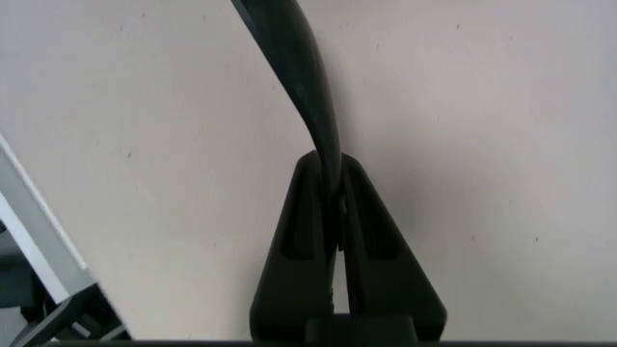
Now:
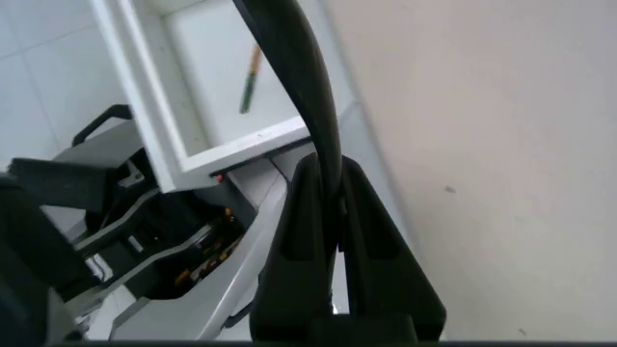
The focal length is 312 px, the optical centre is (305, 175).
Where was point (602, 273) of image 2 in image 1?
out of view
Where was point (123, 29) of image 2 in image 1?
out of view
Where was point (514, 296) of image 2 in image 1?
out of view
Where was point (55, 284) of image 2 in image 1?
out of view
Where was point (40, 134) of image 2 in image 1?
out of view
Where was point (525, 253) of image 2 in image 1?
out of view
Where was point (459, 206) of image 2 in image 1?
out of view
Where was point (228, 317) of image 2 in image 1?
out of view
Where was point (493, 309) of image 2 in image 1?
out of view
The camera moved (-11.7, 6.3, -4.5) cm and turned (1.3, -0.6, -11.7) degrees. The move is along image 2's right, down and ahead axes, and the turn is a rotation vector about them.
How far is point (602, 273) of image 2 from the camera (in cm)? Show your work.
Match in image 1: out of view, so can't triangulate
Depth by eye: about 17.1 cm
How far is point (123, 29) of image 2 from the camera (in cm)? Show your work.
Match in image 1: out of view, so can't triangulate
Depth by eye: about 42.6 cm
